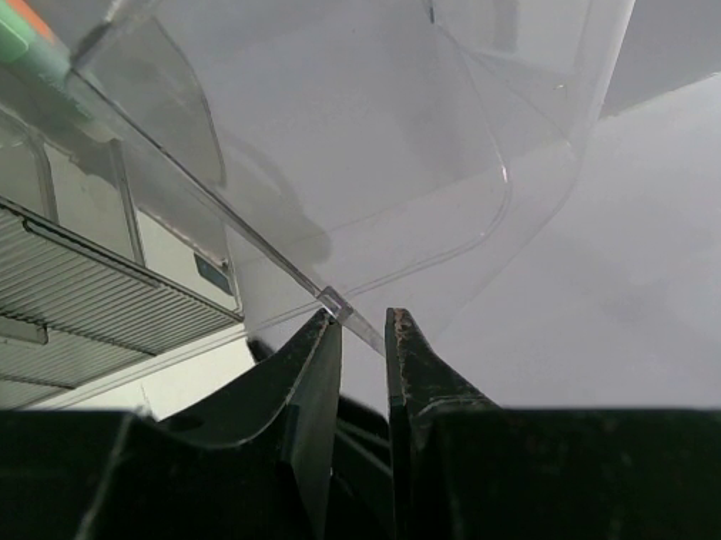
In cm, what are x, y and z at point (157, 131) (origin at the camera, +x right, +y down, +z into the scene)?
(-13.0, -8.9, 36.0)

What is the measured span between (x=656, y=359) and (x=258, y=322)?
54.7 centimetres

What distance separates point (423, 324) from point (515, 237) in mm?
179

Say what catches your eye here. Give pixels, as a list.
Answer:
- pulled-out tray (359, 325)

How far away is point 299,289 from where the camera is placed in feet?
2.760

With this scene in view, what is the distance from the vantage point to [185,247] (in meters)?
0.697

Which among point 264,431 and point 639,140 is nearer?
point 264,431

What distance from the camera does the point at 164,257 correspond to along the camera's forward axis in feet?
2.041

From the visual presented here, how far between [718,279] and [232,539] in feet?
2.604

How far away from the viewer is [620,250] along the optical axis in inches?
29.16

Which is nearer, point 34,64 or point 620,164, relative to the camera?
point 34,64

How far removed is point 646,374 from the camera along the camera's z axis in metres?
0.687

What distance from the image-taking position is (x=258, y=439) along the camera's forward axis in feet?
0.208

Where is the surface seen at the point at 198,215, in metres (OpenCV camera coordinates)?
(-0.201, -0.068, 0.705)

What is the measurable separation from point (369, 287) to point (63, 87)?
554 mm

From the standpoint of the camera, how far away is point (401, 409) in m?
0.081

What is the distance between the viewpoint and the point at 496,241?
2.594 ft
